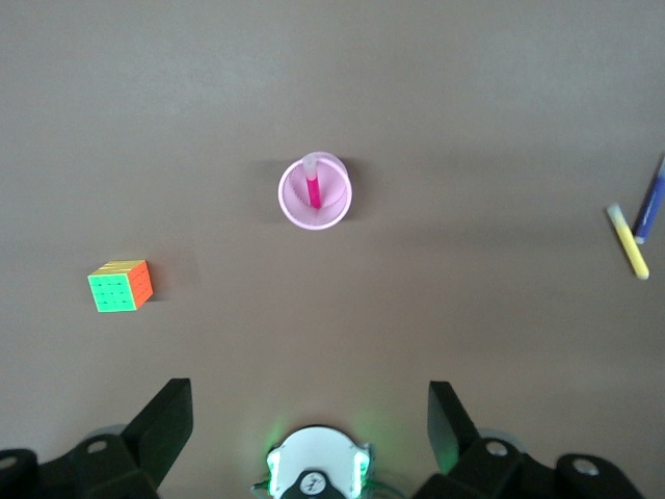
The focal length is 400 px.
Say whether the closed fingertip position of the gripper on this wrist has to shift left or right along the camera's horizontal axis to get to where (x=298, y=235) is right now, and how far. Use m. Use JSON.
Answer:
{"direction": "left", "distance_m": 0.045}

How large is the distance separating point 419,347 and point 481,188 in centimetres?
27.4

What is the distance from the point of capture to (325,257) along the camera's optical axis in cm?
61.9

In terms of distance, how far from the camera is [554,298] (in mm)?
631

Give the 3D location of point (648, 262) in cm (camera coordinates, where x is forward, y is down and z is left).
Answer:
(60.6, 1.3, -47.6)

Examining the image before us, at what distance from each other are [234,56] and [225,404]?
56.7cm

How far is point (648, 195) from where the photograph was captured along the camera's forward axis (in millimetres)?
573

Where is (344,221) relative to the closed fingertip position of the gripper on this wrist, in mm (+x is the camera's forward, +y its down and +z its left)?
(436, -110, -23)

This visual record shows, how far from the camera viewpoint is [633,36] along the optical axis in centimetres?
50.9

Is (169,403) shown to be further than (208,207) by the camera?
No

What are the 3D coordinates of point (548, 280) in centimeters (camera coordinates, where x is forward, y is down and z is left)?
(62.0, 4.1, -32.9)

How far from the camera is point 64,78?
1.790 feet

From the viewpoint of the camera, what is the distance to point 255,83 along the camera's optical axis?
0.541 m

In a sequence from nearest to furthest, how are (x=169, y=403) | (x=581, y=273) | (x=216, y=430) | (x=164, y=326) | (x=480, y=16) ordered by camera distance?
1. (x=169, y=403)
2. (x=480, y=16)
3. (x=581, y=273)
4. (x=164, y=326)
5. (x=216, y=430)

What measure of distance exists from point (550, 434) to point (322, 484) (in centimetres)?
41.5

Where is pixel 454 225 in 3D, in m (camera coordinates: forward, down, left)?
(0.597, -0.043, -0.176)

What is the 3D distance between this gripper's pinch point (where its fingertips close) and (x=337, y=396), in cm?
57.1

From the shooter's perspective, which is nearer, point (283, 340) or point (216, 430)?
point (283, 340)

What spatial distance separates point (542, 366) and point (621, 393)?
0.500ft

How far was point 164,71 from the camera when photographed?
0.539 m

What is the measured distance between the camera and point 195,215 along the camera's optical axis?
1.983 ft

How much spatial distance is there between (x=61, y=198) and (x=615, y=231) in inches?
32.67

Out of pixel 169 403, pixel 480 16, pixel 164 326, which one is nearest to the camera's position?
pixel 169 403

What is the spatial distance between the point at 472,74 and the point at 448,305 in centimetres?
33.7

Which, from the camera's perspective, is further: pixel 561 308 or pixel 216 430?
pixel 216 430

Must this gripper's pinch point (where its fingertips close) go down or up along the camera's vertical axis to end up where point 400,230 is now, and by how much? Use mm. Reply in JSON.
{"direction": "up", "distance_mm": 98}

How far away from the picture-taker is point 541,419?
70.7 centimetres
